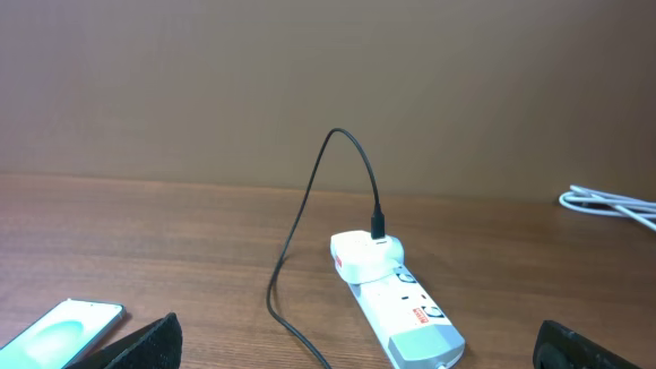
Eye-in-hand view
[request] Need depth of the white adapter seen at 419,335 from the camera. Give it in mm. Roughly is fine.
[reply] 311
[request] How much lateral travel brings the tool tip in line with the phone, in mm? Roughly is fine.
[reply] left by 260
[request] Along the approach axis, how far is the phone ahead of the jaws, in mm? Roughly is fine.
[reply] 175
[request] Is the white adapter seen at 419,335 to your left, gripper-wise?
[reply] No
